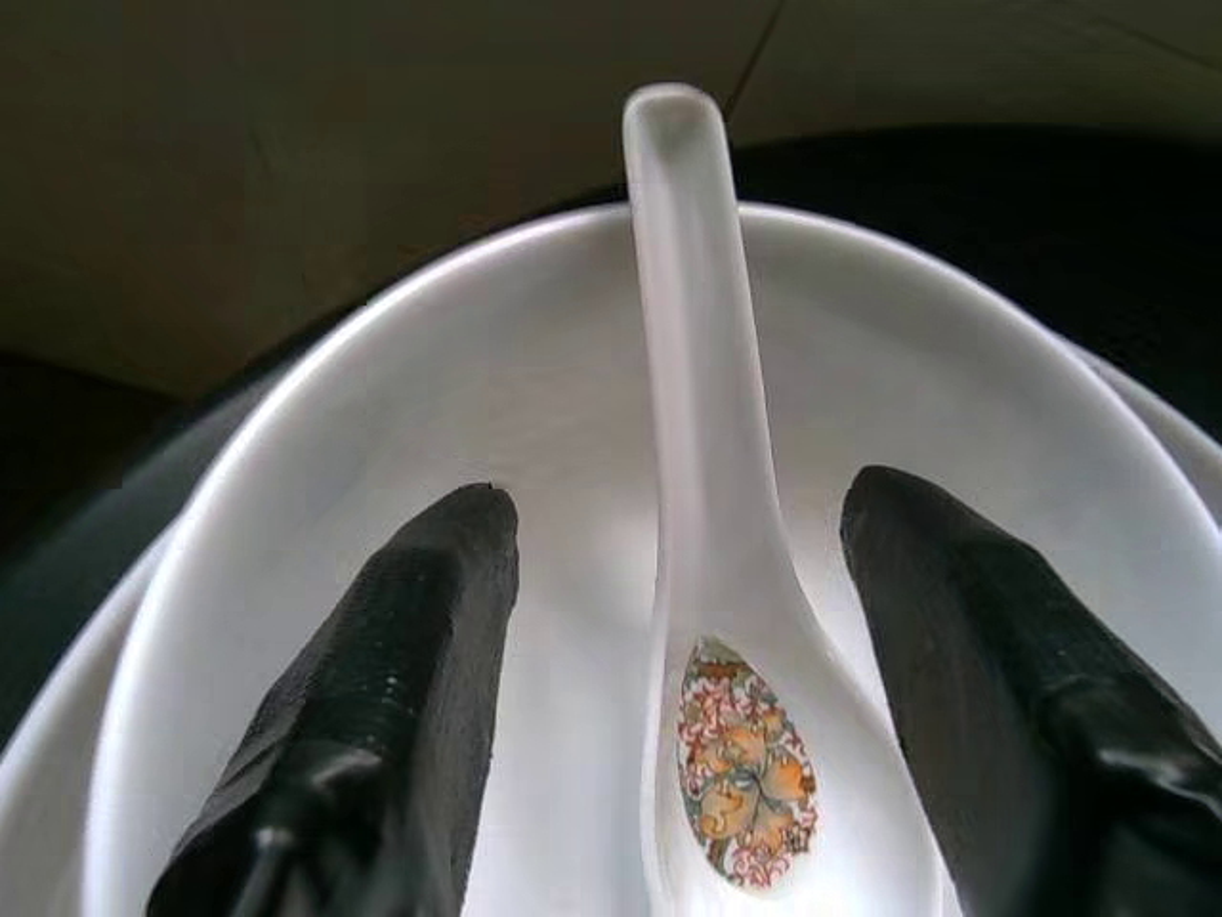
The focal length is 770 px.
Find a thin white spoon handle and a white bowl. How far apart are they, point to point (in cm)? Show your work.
Thin white spoon handle: at (711, 419), depth ≈ 12.7 cm
White bowl: at (493, 367), depth ≈ 12.9 cm
Difference across the image ≈ 3.7 cm
Depth difference = 12.9 - 12.7 = 0.2 cm
Distance = sqrt(difference across the image^2 + depth difference^2) = sqrt(3.7^2 + 0.2^2) = 3.7 cm
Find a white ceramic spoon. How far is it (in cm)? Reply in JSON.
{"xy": [722, 822], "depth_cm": 13.2}
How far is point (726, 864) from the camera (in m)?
0.131
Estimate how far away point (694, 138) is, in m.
0.114
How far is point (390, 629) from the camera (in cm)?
6.7
